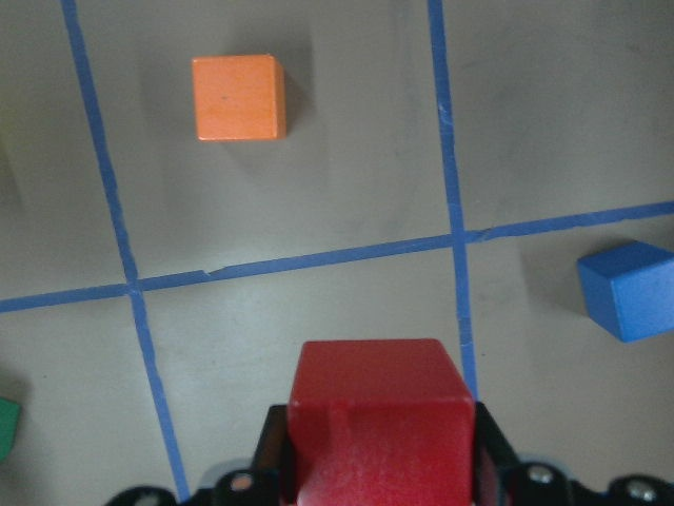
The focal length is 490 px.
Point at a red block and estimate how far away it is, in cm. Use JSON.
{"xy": [382, 410], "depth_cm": 13.2}
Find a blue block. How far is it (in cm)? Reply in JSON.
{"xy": [626, 279], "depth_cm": 31.4}
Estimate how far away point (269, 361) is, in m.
0.383
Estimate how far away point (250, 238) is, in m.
0.361
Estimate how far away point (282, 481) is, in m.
0.126
